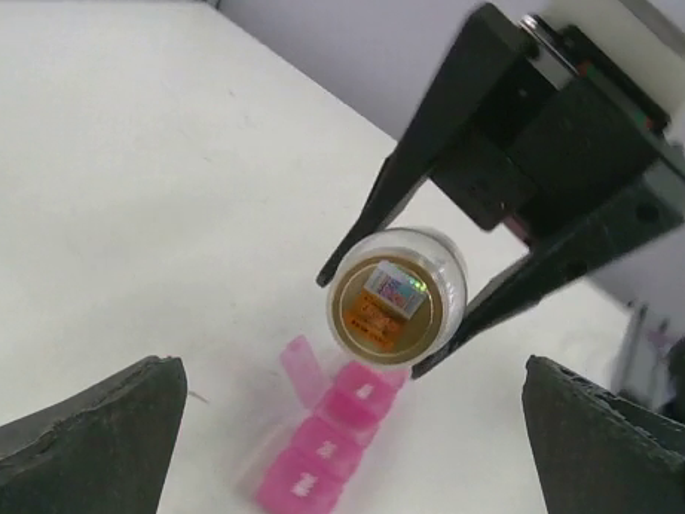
the surface at (294, 236) depth (from camera) ... 504 millimetres
distance camera to the surface at (20, 384) ... 301 millimetres
the surface at (66, 343) depth (from camera) ... 331 millimetres
excess range of the surface at (523, 143) relative to the surface at (635, 183) ... 37 millimetres
the surface at (517, 425) z distance from camera ... 440 millimetres
the surface at (232, 265) distance from viewpoint ... 443 millimetres
direct distance the surface at (66, 343)–the surface at (20, 384) ... 36 millimetres
